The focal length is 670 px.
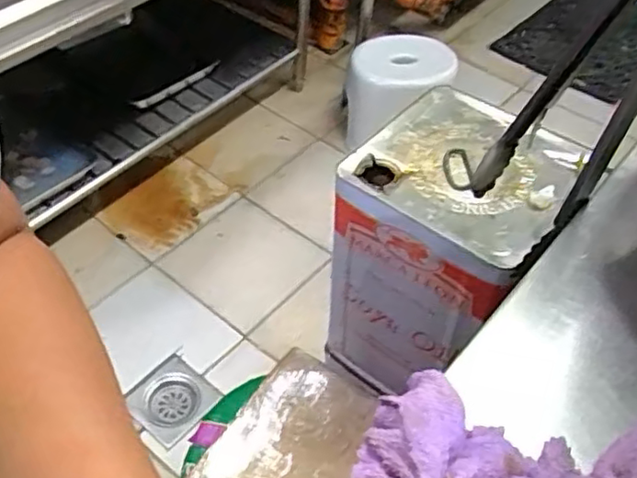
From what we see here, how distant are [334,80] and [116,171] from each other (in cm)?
71.1

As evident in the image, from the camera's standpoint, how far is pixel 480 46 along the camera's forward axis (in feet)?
6.96

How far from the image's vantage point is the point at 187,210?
5.427 ft

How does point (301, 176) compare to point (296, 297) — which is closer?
point (296, 297)

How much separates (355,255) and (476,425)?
16.75 inches

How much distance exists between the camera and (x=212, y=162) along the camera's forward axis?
5.788ft

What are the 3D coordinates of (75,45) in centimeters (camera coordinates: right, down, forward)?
(-63.3, -50.5, 174.8)

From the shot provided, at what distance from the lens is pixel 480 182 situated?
678 millimetres

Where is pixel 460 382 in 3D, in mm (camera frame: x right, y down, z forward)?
(90, 92, 427)

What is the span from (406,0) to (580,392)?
1.78m

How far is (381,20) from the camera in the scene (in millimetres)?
2168

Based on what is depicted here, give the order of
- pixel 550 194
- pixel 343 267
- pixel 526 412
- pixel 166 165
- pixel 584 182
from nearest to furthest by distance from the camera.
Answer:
pixel 526 412 → pixel 584 182 → pixel 550 194 → pixel 343 267 → pixel 166 165

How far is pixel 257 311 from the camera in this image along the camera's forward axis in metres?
1.48

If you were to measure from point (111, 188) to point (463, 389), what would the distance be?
1346 mm

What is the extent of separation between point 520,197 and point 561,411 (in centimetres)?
36.7

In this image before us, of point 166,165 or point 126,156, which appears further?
point 166,165

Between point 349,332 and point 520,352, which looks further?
point 349,332

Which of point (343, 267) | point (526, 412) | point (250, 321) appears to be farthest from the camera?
point (250, 321)

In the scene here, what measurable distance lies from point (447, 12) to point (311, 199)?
37.50 inches

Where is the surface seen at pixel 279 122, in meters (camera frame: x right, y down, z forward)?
(-0.107, -0.321, 1.851)

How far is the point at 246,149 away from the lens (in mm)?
1794

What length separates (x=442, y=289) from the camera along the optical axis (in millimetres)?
735

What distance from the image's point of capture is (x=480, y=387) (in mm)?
424
